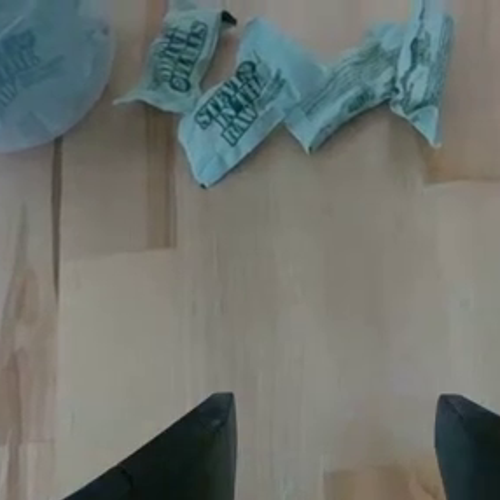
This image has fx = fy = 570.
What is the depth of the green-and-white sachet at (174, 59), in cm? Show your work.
Real span: about 2.4 cm
Opposite edges: (150, 46), (203, 75)
Apparent span = sqrt((203 - 150)^2 + (75 - 46)^2) = 60 px
Distance = focal length * real span / apparent span = 570 * 2.4 / 60 = 22.8 cm
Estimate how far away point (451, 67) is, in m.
0.21
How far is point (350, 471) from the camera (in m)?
0.18
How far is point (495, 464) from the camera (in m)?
0.08
